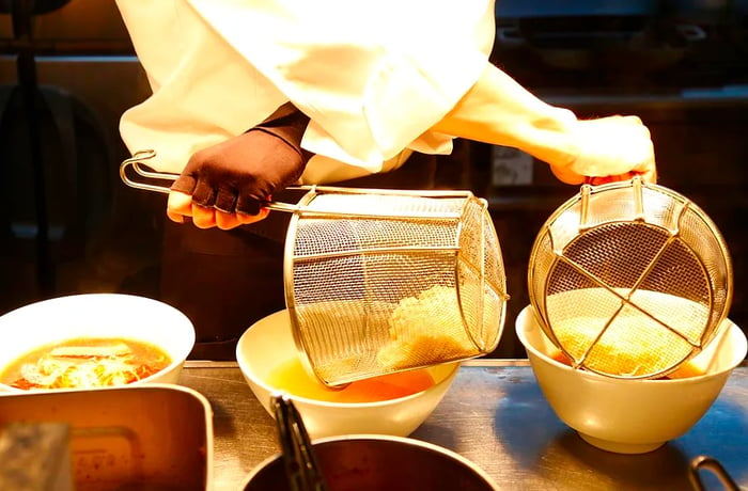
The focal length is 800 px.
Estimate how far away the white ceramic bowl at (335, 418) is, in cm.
97.3
